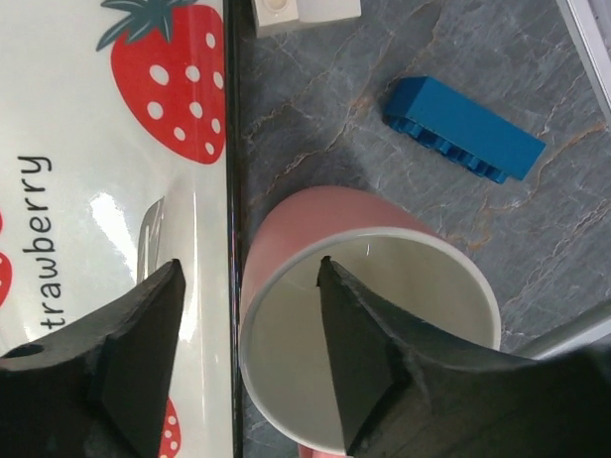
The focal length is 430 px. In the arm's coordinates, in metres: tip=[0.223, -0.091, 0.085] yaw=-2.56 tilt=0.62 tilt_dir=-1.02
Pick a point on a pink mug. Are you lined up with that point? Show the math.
Pink mug: at (337, 222)
Where the gripper would land if lowered vertically: (251, 269)
Error right in the picture ≈ 0.027 m
Error up in the picture ≈ 0.019 m
Picture right, in the arm's axes = (cos(yaw), sin(yaw)) = (cos(-2.56), sin(-2.56)) = (-0.836, -0.549)
Picture up, in the arm's axes = (-sin(yaw), cos(yaw)) = (0.549, -0.836)
Move = error right × picture right + error up × picture up = 0.027 × (-0.836, -0.549) + 0.019 × (0.549, -0.836) = (-0.012, -0.031) m
New position = tip + move = (0.223, -0.091) + (-0.012, -0.031) = (0.211, -0.122) m
Distance to move = √((-0.012)² + (-0.031)²) = 0.033 m
Lined up (within 0.02 m)? 0.033 ≥ 0.02, so no
